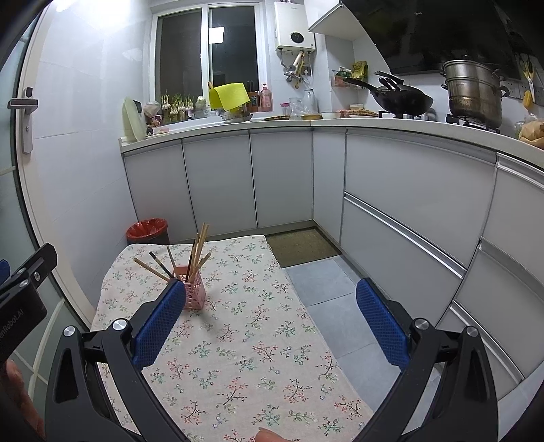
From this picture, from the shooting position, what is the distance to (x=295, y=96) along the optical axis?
156.1 centimetres

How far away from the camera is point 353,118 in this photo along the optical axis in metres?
0.763

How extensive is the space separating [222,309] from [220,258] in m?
0.233

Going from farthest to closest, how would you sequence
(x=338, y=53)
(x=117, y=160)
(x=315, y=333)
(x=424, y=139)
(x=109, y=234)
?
(x=338, y=53) > (x=117, y=160) > (x=109, y=234) > (x=424, y=139) > (x=315, y=333)

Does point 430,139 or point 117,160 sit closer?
point 430,139

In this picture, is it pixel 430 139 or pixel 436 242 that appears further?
pixel 436 242

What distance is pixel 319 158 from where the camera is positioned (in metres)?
1.208

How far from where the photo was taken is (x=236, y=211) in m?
1.311

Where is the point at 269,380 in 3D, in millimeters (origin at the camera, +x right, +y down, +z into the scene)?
(-6, 300, 315)

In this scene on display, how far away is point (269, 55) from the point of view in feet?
4.532

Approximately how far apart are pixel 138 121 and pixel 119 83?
0.331 metres

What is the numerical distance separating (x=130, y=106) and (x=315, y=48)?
4.895 ft

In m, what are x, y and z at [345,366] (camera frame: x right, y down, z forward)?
(0.257, 0.508, 0.584)

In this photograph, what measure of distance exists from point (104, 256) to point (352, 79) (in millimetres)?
1332

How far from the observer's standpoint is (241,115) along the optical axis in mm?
1439

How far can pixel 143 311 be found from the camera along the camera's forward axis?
7.4 cm

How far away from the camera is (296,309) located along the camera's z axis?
487mm
